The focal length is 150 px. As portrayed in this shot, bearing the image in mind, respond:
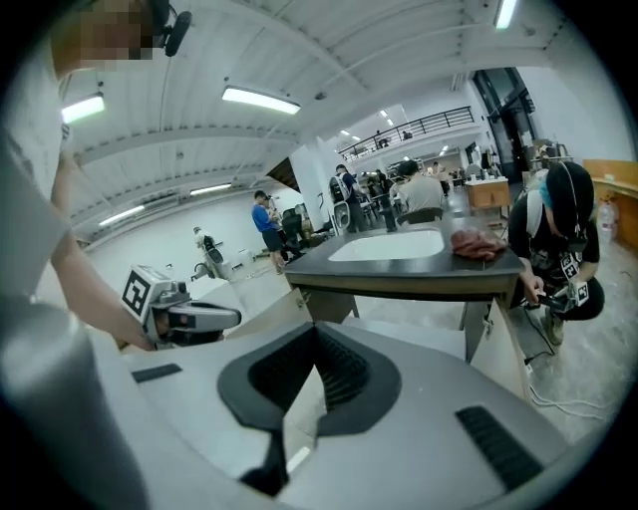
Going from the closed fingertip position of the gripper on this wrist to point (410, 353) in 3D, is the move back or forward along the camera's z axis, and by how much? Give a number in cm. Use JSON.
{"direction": "back", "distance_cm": 5.1}

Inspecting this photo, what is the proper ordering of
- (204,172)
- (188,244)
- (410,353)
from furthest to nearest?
(188,244) → (204,172) → (410,353)

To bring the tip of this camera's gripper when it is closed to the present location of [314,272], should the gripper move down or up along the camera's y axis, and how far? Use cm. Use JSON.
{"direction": "down", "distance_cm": 4.5}

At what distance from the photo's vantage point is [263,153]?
142.40 inches

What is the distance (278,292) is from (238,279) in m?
1.972

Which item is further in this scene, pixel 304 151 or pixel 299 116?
pixel 304 151

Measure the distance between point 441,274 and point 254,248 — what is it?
5.407 metres

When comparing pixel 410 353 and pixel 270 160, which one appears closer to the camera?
pixel 410 353

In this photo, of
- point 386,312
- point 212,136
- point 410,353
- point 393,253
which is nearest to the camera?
point 410,353

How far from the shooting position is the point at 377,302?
1.309 meters

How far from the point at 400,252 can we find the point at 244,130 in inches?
131.96

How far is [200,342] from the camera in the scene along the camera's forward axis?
17.6cm

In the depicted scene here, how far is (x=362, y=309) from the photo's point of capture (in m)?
1.297

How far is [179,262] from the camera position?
3357mm

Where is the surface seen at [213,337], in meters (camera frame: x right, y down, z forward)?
(-0.168, 0.149, 0.195)

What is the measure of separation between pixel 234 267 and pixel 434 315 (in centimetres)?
483.4

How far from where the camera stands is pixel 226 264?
13.322ft

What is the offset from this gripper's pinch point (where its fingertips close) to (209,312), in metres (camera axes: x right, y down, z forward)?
(-0.138, 0.037, 0.063)

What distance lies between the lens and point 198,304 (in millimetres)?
198

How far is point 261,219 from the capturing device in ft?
8.641

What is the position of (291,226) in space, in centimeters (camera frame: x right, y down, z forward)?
(-49.8, -40.4, 298.2)

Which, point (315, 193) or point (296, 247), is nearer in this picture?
point (296, 247)

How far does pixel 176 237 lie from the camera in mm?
3331

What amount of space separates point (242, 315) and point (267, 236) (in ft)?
4.981

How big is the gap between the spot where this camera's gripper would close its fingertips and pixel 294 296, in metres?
0.598

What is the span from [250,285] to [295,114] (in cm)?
364.3

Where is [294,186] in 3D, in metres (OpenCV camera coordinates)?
(-0.828, -2.293, 5.476)
